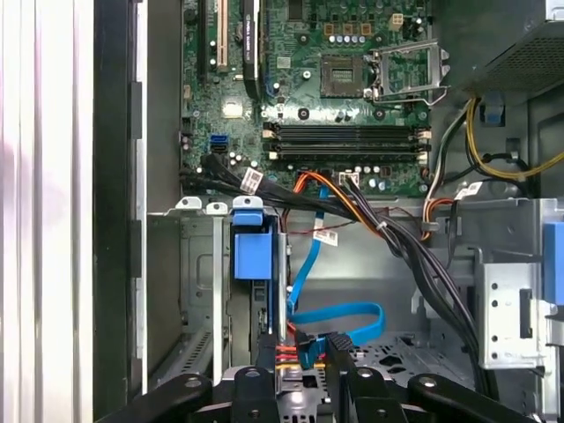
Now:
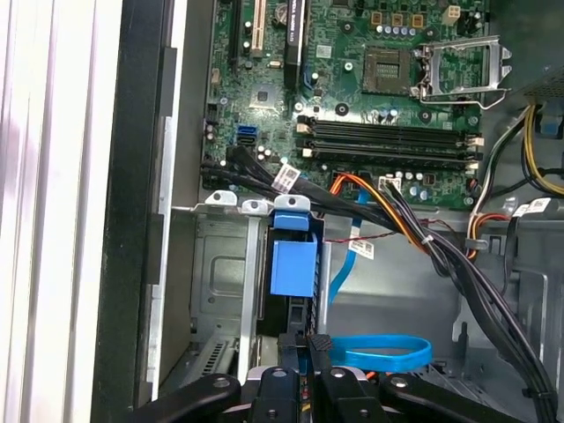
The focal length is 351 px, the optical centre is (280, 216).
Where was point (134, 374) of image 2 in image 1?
[125, 352]
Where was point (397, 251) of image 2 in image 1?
[365, 238]
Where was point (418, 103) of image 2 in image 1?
[371, 103]
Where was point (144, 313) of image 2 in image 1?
[131, 301]
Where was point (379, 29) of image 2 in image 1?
[331, 39]
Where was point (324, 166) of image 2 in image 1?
[290, 167]
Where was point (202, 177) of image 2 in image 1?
[181, 184]
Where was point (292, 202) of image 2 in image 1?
[247, 202]
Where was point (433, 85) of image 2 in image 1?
[383, 86]
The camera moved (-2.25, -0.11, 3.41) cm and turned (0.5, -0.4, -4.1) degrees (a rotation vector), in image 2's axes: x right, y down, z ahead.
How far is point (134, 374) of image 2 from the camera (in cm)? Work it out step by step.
In image 1: (125, 352)
Lens distortion: small
Corrected for the turn = (125, 352) rotated by (-0.5, 0.4, 4.1) degrees = (118, 344)
Disparity in y = 344 − 374 = -30 px
Pixels from centre = 344 − 216 = 128 px
Depth = (focal length × move down − pixels from centre × move ahead) ÷ disparity = (351 × (-0.11) − 128 × 3.41) ÷ (-30) = (-38.61 − 436.48) ÷ (-30) = -475.09 ÷ (-30) = 15.8 cm
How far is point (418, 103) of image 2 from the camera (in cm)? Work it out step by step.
In image 1: (371, 103)
Lens distortion: small
Corrected for the turn = (371, 103) rotated by (-0.5, 0.4, 4.1) degrees = (381, 113)
Disparity in x = 381 − 418 = -37 px
Pixels from centre = 381 − 280 = 101 px
Depth = (focal length × move right − pixels from centre × move ahead) ÷ disparity = (351 × (-2.25) − 101 × 3.41) ÷ (-37) = (-789.75 − 344.41) ÷ (-37) = -1134.16 ÷ (-37) = 30.7 cm
